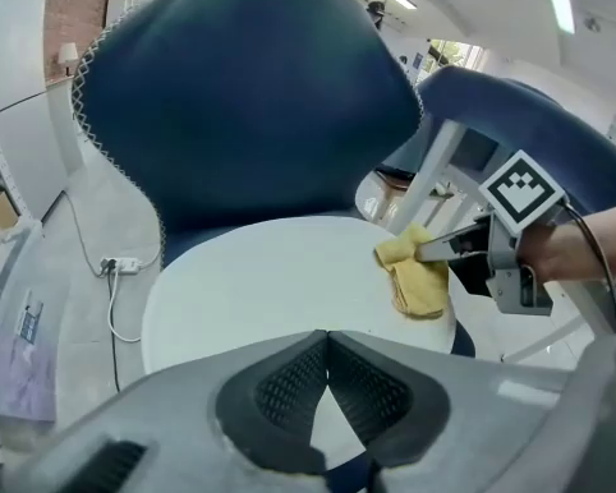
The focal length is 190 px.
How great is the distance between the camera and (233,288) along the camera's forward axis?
230 mm

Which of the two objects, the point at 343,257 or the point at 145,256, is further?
the point at 145,256

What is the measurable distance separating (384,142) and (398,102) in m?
0.07

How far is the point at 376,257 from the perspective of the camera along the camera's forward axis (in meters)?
0.31

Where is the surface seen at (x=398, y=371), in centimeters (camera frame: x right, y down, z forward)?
(3.3, 4.8, 6.2)

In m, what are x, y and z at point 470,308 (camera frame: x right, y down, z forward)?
(0.806, 0.323, 0.756)

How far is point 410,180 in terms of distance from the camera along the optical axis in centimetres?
62.5

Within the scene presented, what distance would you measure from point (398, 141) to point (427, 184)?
0.604ft

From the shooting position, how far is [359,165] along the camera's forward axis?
0.34m

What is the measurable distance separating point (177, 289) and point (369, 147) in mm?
365

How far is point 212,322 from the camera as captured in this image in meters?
0.20

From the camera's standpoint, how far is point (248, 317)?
0.21 meters

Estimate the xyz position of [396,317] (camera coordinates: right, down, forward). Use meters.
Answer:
(0.119, 0.098, 0.239)

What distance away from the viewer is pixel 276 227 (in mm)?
308

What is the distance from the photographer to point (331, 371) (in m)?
0.10

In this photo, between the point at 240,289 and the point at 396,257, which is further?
the point at 396,257

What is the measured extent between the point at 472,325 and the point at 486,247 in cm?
87.3

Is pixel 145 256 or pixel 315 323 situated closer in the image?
pixel 315 323

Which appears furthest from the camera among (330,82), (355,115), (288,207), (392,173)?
(392,173)

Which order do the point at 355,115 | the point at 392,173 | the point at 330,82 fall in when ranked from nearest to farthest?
the point at 330,82 < the point at 355,115 < the point at 392,173

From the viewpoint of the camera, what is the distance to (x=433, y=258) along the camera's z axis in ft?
0.76

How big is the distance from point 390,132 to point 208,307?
1.262 feet

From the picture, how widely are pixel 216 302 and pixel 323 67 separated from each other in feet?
1.09
